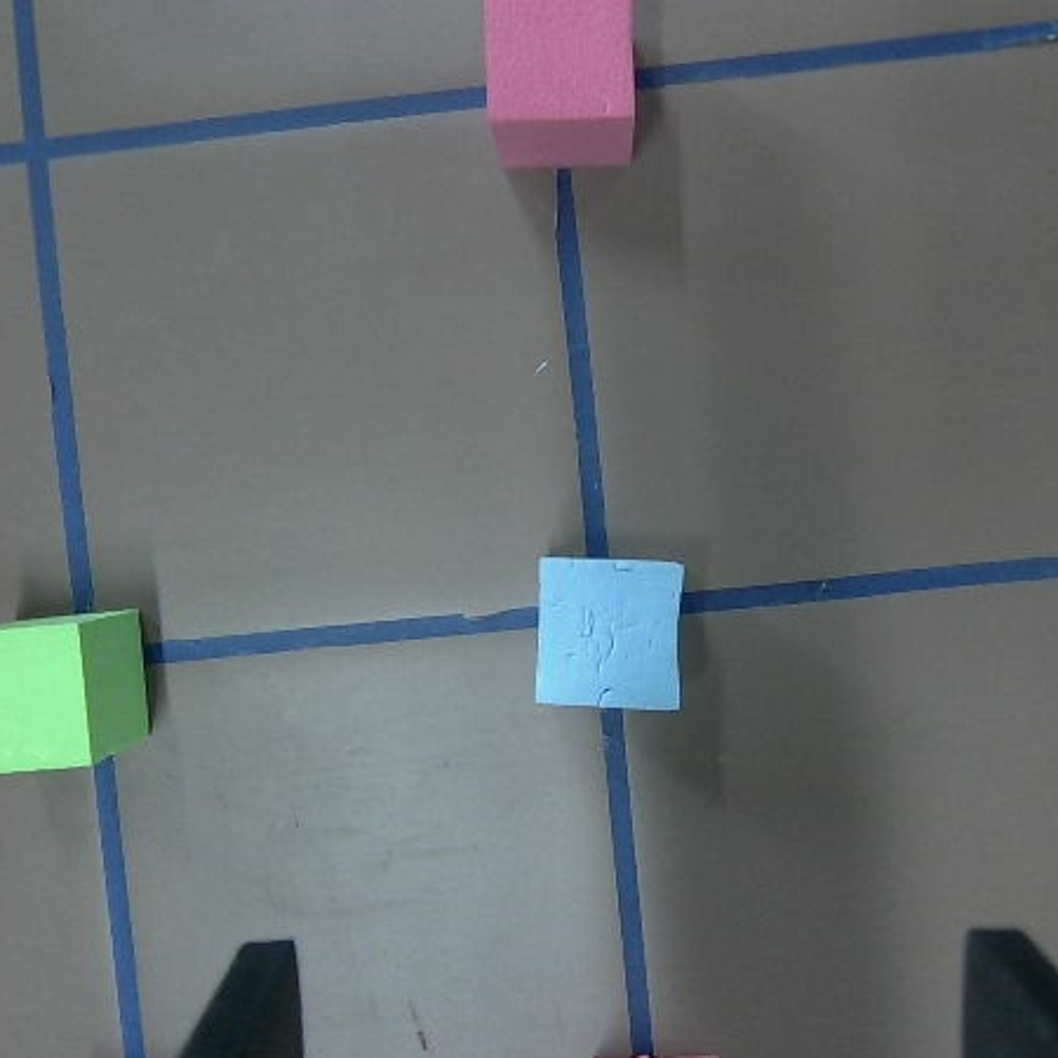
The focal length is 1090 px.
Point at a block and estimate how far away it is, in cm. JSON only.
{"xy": [41, 692], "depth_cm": 44.9}
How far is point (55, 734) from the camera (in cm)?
45.0
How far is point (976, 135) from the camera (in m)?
0.485
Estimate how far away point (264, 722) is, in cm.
50.8
